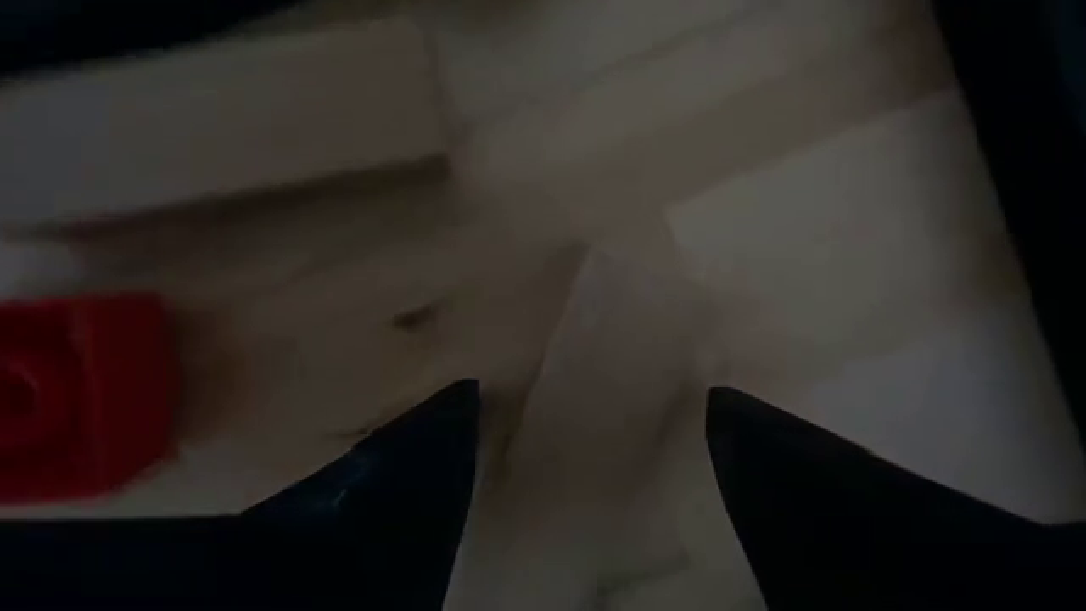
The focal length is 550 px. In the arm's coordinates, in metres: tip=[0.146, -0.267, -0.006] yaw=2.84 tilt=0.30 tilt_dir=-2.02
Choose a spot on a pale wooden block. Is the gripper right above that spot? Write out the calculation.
Pale wooden block: at (620, 364)
Where the gripper would land: (596, 394)
Gap right in the image ~ 0.005 m
Gap up in the image ~ 0.006 m
Image right, in the arm's axes = (cos(yaw), sin(yaw)) = (cos(2.84), sin(2.84)) = (-0.955, 0.297)
Image up, in the arm's axes = (-sin(yaw), cos(yaw)) = (-0.297, -0.955)
Move = gap right * image right + gap up * image up = 0.005 * (-0.955, 0.297) + 0.006 * (-0.297, -0.955) = (-0.007, -0.004) m
New position = tip + move = (0.146, -0.267) + (-0.007, -0.004) = (0.139, -0.271) m
Distance to move = sqrt((-0.007)**2 + (-0.004)**2) = 0.008 m
Lined up (within 0.02 m)? 0.008 < 0.02, so yes
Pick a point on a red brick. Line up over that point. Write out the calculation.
Red brick: at (77, 394)
Where the gripper would land: (596, 394)
Gap right in the image ~ -0.085 m
Gap up in the image ~ 0.006 m
Image right, in the arm's axes = (cos(yaw), sin(yaw)) = (cos(2.84), sin(2.84)) = (-0.955, 0.297)
Image up, in the arm's axes = (-sin(yaw), cos(yaw)) = (-0.297, -0.955)
Move = gap right * image right + gap up * image up = -0.085 * (-0.955, 0.297) + 0.006 * (-0.297, -0.955) = (0.079, -0.031) m
New position = tip + move = (0.146, -0.267) + (0.079, -0.031) = (0.225, -0.298) m
Distance to move = sqrt(0.079**2 + (-0.031)**2) = 0.085 m
Lined up before the move (within 0.02 m)? 0.085 >= 0.02, so no
